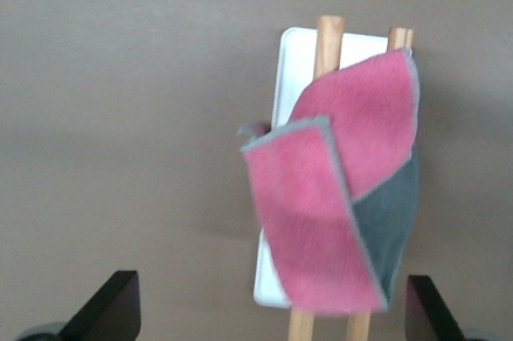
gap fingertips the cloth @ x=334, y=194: 90 mm
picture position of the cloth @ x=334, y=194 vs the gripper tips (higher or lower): higher
